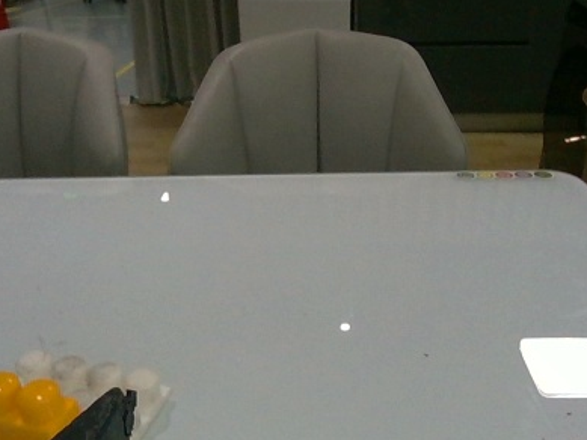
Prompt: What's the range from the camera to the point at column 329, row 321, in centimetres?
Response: 56.5 cm

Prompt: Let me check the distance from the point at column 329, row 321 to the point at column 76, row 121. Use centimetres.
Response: 64.1 cm

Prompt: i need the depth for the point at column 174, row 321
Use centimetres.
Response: 57.0 cm

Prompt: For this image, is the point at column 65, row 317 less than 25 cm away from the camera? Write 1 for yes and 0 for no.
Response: 0

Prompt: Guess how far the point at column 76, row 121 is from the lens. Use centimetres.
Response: 100.3 cm

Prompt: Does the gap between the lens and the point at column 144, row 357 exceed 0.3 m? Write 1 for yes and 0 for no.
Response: 1

